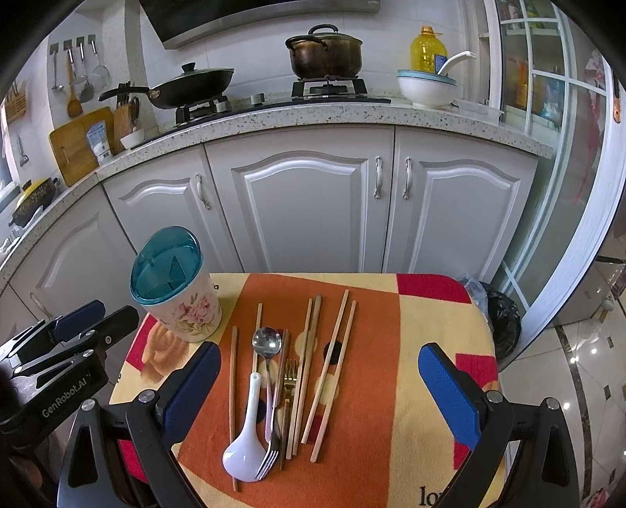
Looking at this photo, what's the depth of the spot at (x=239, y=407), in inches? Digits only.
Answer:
10.3
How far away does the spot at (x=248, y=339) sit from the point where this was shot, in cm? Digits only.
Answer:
33.5
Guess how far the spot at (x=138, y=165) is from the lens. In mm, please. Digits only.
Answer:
487
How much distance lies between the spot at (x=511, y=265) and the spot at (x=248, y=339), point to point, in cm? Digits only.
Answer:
87.4
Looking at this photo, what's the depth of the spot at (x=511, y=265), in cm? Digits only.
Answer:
65.6
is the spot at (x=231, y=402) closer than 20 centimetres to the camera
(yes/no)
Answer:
No.
